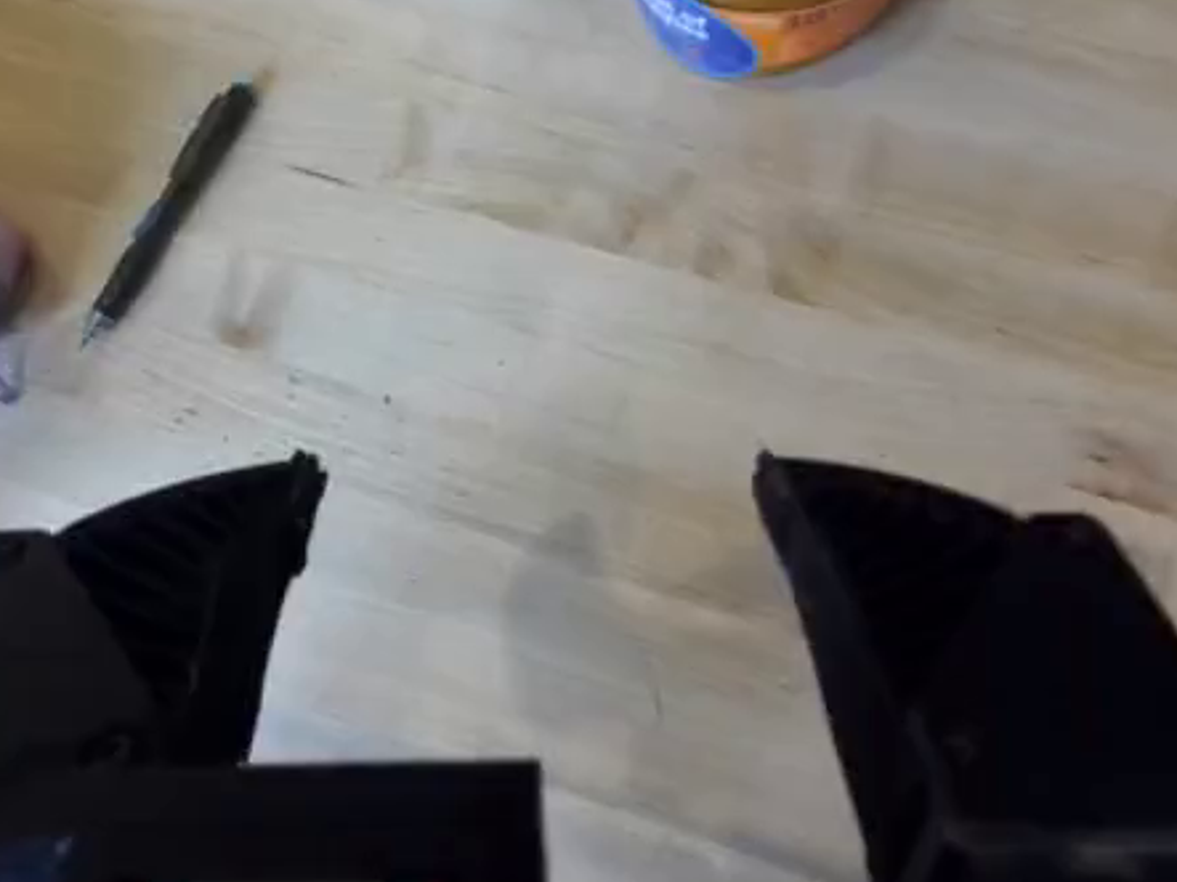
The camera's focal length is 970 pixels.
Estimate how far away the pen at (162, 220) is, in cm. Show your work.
Physical span ~ 14.6 cm
Edges: (90, 341), (247, 79)
Span in the image = sqrt((247 - 90)**2 + (341 - 79)**2) = 305 px
Distance = focal length * physical span / span in the image = 970 * 14.6 / 305 = 46.4 cm
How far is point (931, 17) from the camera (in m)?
0.44
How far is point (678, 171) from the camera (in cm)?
43.9
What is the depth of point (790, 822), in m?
0.38
